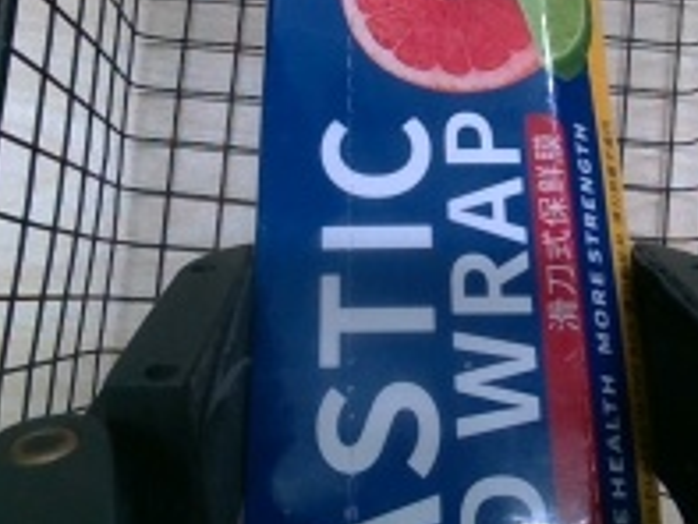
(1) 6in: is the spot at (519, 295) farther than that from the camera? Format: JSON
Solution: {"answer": false}
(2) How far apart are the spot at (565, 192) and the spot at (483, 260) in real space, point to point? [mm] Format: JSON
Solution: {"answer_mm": 13}
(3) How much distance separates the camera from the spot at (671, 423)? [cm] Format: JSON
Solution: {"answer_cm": 8.0}
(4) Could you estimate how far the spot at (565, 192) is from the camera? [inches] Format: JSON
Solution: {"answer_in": 3.3}
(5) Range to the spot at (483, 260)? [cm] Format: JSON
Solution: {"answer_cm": 8.1}
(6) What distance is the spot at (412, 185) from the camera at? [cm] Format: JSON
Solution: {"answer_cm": 8.3}
